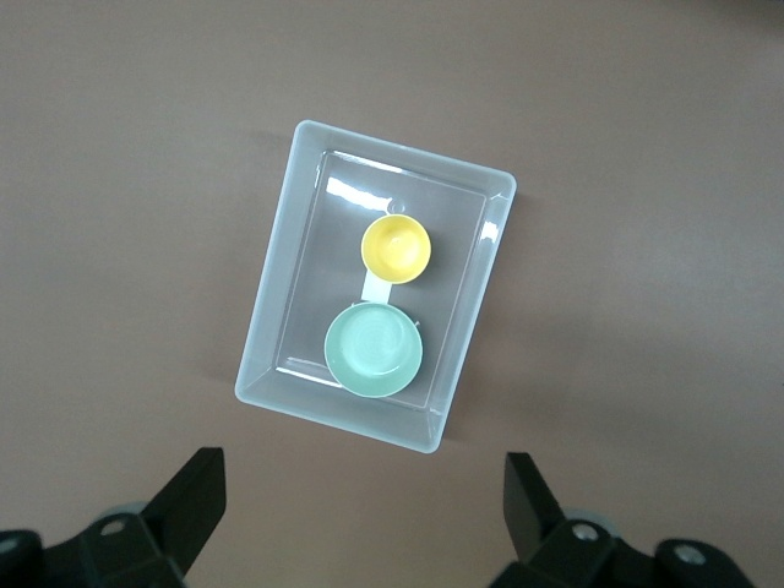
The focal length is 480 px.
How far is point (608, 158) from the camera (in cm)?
58.7
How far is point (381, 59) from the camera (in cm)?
58.6
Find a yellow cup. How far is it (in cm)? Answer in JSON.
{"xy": [396, 244], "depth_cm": 57.0}
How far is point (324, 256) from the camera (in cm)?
62.0
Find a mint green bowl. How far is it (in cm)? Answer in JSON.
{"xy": [374, 342], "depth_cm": 62.8}
